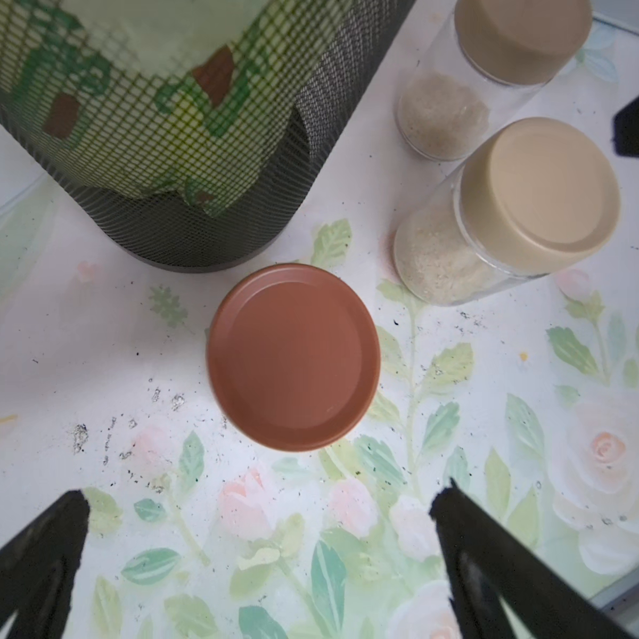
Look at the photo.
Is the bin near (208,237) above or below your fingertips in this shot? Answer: above
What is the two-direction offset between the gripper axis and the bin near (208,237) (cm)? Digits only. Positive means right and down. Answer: [-3.5, -2.7]
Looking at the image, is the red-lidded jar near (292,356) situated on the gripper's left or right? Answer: right
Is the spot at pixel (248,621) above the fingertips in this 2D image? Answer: no
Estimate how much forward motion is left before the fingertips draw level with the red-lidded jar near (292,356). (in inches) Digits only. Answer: 2.9
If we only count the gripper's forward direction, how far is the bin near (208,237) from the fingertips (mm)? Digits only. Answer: 149
